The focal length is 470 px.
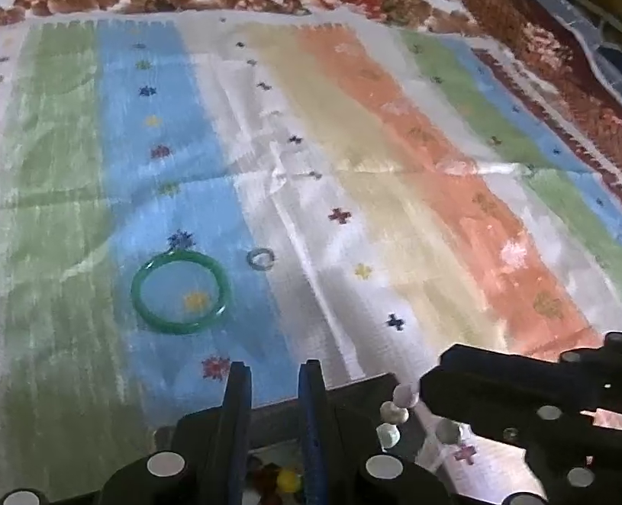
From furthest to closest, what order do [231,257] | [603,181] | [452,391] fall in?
[603,181]
[231,257]
[452,391]

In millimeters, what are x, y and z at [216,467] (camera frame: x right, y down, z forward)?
(-17, 39, 78)

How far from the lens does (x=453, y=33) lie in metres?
0.889

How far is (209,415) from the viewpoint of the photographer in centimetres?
9.5

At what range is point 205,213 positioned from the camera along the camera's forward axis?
1.298 ft

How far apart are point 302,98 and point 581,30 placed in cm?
100.2

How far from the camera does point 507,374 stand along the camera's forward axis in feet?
0.464

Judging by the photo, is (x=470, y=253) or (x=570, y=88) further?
(x=570, y=88)

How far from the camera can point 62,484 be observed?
0.217 meters

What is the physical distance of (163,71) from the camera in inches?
20.96

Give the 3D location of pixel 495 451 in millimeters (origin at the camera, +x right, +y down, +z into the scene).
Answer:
(135, 141, 298)

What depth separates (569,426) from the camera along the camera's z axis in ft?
0.358

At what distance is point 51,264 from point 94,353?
0.089 meters

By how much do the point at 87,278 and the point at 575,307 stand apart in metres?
0.466

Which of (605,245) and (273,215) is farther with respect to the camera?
(605,245)

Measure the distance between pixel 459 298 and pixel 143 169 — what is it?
0.313m

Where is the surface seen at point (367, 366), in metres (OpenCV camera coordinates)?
(0.042, 0.082, 0.332)

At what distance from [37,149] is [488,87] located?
0.728 meters

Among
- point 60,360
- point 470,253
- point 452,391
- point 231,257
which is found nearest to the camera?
point 452,391

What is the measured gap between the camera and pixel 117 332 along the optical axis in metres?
0.302

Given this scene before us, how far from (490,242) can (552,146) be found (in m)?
0.351

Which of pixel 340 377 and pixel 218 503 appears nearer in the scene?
pixel 218 503

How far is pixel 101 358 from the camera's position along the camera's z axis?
0.933ft
